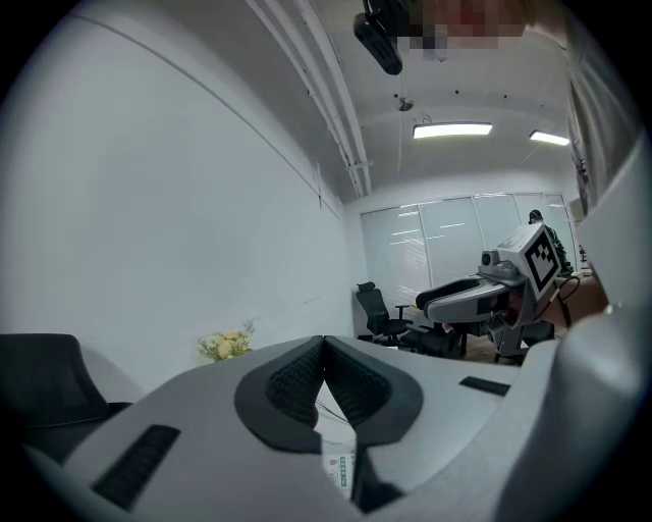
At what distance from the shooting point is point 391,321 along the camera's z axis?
82.25 inches

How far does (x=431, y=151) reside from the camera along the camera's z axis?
228.3 centimetres

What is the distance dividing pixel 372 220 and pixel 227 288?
2.63m

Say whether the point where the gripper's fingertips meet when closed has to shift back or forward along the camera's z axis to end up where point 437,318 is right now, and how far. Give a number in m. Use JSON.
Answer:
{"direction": "forward", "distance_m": 0.037}

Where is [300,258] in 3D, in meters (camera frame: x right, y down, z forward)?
(-0.181, -0.015, 1.104)

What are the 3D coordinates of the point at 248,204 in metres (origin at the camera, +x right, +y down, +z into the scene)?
(-0.375, -0.275, 0.680)

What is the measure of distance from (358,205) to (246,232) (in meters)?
2.54

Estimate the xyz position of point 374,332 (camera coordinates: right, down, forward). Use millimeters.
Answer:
(725, 1064, 2076)

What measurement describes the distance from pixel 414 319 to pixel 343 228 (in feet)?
6.21

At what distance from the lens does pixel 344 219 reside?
2.85m

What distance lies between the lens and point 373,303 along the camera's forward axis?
2.27 metres

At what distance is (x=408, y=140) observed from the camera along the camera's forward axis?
83.64 inches

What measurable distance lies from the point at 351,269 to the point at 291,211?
1.81m

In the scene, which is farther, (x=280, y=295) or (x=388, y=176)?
(x=388, y=176)

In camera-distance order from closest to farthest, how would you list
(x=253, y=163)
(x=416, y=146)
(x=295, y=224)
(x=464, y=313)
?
(x=464, y=313), (x=253, y=163), (x=295, y=224), (x=416, y=146)

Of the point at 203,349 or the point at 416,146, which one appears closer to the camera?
the point at 203,349

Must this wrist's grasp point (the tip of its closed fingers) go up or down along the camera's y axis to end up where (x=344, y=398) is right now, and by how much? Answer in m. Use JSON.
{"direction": "down", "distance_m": 0.033}

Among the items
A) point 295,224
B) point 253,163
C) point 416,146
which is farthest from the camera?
point 416,146

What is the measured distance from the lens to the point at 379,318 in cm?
206.6

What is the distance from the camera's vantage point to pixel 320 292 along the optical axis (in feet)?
4.44

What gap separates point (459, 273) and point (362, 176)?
2.27 m

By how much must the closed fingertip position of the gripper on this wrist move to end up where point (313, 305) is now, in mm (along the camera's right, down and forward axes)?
(-101, 304, 1080)

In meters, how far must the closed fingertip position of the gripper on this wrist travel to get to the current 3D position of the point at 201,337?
0.54

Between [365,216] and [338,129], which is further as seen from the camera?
[365,216]

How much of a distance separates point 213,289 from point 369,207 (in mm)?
2780

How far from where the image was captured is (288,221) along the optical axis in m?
1.02

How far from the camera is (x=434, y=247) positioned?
2247 mm
